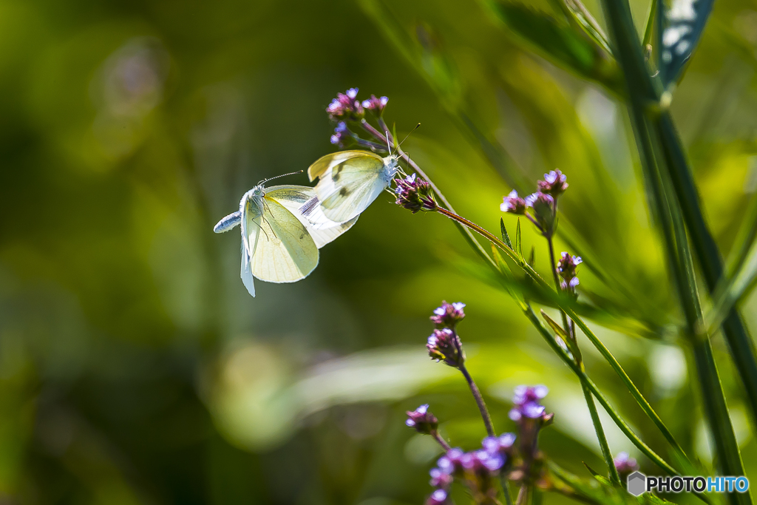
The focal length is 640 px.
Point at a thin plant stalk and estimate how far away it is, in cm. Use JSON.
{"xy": [582, 325], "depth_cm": 17.4}
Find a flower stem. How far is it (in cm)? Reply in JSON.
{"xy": [582, 382], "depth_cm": 17.5}
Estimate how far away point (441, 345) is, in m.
0.199
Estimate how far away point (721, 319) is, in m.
0.170
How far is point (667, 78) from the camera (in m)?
0.179
